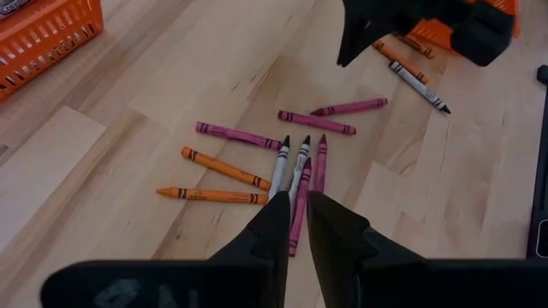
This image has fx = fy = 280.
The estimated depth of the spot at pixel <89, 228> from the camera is 21.4 centimeters.
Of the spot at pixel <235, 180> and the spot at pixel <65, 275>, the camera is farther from the spot at pixel <235, 180>.
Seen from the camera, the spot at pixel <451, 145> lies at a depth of 31.5 centimeters.
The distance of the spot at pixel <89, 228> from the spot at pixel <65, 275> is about 22.1 centimeters.
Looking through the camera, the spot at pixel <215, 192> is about 23.7 centimeters away.
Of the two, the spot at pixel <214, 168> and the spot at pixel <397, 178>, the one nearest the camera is the spot at pixel <214, 168>.
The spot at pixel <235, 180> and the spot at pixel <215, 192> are 2.1 centimeters apart.
